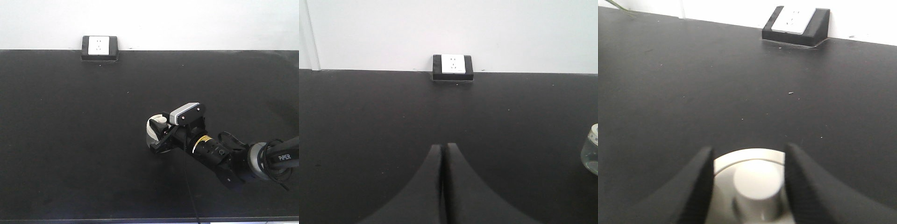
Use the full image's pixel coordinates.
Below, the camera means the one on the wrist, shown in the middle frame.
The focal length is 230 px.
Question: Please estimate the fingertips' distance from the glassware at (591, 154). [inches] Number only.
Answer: 16.4

